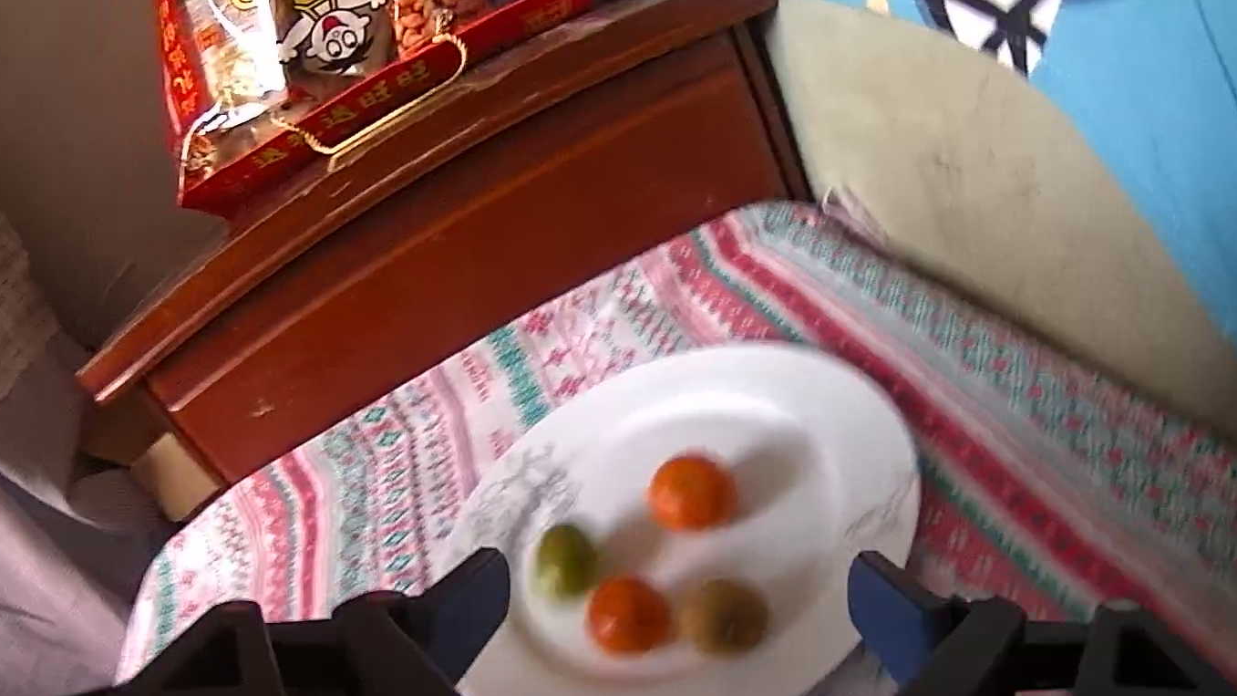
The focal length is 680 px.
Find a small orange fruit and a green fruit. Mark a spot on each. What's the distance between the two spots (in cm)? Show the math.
Small orange fruit: at (694, 493), depth: about 25.3 cm
Green fruit: at (567, 555), depth: about 25.3 cm
Difference in the image plane: about 5.4 cm
Depth difference = 25.3 - 25.3 = 0.0 cm
Total distance = sqrt(difference in the image plane^2 + depth difference^2) = sqrt(5.4^2 + 0.0^2) = 5.4 cm
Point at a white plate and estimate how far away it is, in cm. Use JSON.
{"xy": [815, 448], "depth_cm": 27.3}
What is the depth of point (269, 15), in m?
0.405
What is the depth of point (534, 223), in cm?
38.7
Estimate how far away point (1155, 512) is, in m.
0.185
